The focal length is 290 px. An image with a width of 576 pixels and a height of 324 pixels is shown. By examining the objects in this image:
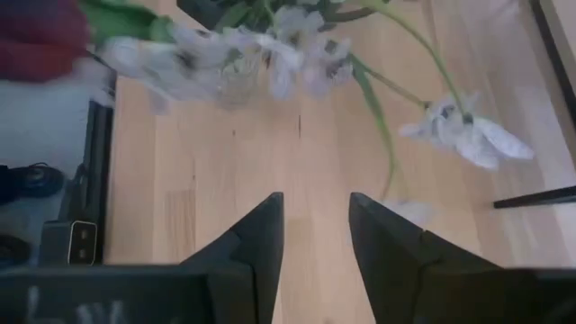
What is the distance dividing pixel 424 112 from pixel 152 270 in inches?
18.57

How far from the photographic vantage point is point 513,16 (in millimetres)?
539

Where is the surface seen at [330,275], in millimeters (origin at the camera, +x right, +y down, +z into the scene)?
(52, 139, 349)

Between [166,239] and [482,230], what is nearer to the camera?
[166,239]

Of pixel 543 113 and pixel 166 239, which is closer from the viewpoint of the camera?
pixel 166 239

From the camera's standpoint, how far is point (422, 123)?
435 millimetres

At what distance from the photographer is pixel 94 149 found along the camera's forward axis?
1.097ft

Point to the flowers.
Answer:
(269,49)

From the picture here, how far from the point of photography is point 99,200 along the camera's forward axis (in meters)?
0.317

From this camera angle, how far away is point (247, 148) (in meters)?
0.373

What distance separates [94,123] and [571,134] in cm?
72.2

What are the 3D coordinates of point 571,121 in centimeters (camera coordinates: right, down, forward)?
(48.5, -6.5, 49.4)

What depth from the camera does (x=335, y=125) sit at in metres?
0.406

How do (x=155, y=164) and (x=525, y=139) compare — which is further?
(x=525, y=139)

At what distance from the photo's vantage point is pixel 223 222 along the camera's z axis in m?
0.343

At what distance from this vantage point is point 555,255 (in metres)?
0.416

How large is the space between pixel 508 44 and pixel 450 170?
29.0 cm

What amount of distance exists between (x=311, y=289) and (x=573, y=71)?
1.251ft
